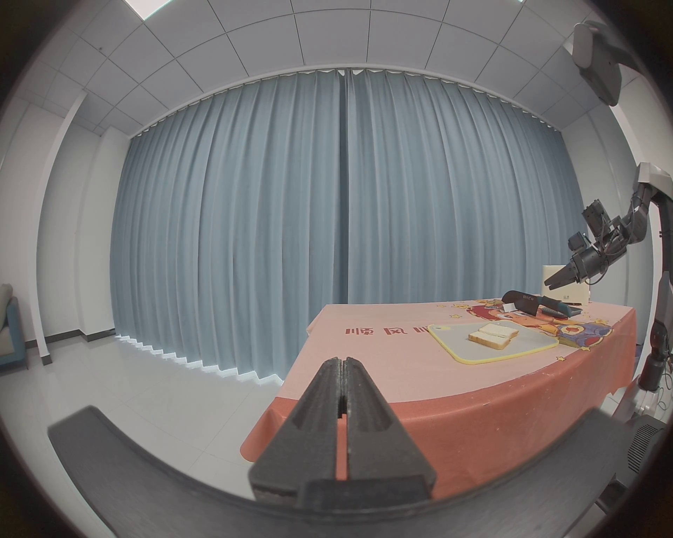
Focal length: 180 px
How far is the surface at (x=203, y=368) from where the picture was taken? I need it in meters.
1.311 m
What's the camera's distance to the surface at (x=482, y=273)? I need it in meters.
1.159 m
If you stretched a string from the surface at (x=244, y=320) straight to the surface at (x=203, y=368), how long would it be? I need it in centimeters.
72.4 cm
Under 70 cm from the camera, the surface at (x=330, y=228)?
No
